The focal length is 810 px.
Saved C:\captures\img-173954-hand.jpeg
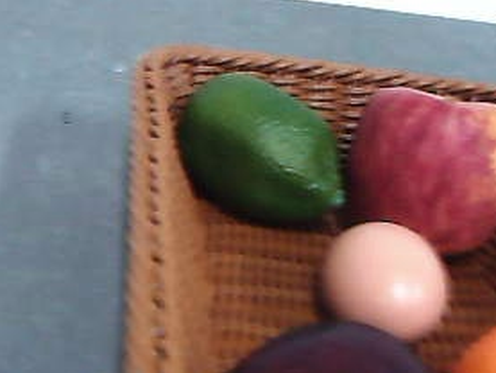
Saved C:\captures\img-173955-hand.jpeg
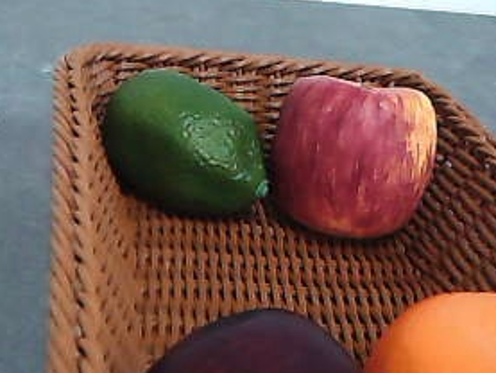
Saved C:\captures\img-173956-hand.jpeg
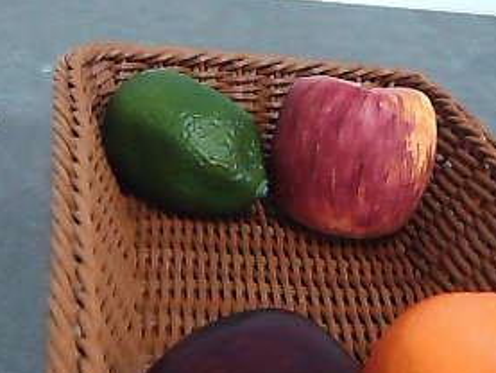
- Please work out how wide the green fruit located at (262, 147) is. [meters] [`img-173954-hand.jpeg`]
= 0.059
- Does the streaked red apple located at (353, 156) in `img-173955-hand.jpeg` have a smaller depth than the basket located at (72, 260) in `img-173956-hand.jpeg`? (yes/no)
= No
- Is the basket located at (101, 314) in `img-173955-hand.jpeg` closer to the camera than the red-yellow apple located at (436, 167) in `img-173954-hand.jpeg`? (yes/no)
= Yes
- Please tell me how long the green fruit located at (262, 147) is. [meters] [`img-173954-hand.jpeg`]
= 0.083
